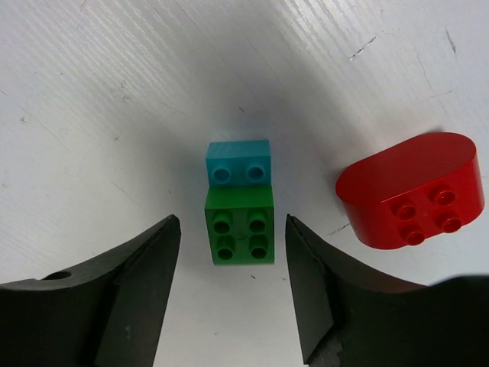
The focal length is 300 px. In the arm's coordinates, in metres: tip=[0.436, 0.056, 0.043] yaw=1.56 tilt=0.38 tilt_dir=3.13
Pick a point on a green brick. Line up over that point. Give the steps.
Green brick: pixel (238, 212)
Going straight down, the gripper lands at: (232, 221)
Offset right in the image ≈ 0.003 m
Offset up in the image ≈ 0.013 m
Image right, in the arm's axes = (cos(yaw), sin(yaw)) = (cos(1.56), sin(1.56)) = (0.011, 1.000)
Image up, in the arm's axes = (-sin(yaw), cos(yaw)) = (-1.000, 0.011)
Move = offset right × image right + offset up × image up = 0.003 × (0.011, 1.000) + 0.013 × (-1.000, 0.011) = (-0.013, 0.003) m
New position = tip + move = (0.436, 0.056) + (-0.013, 0.003) = (0.423, 0.059) m
Distance to move = √((-0.013)² + 0.003²) = 0.013 m
Lined up before moving (within 0.02 m)? 0.013 < 0.02, so yes
